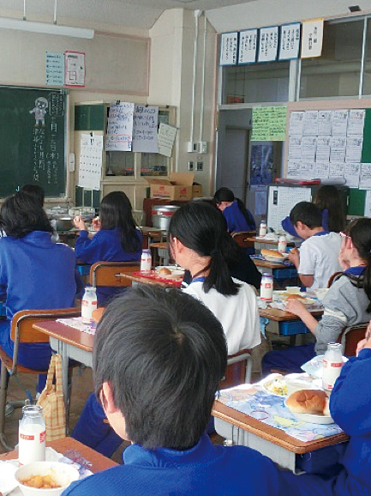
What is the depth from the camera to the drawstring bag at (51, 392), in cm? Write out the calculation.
Edge pixels: (53, 355), (59, 439)
Real span across the view ≈ 29.4 cm
Apparent span = sqrt((59 - 53)^2 + (439 - 355)^2) = 84 px
Focal length ≈ 690 px
Depth = focal length * real span / apparent span = 690 * 29.4 / 84 = 241.5 cm
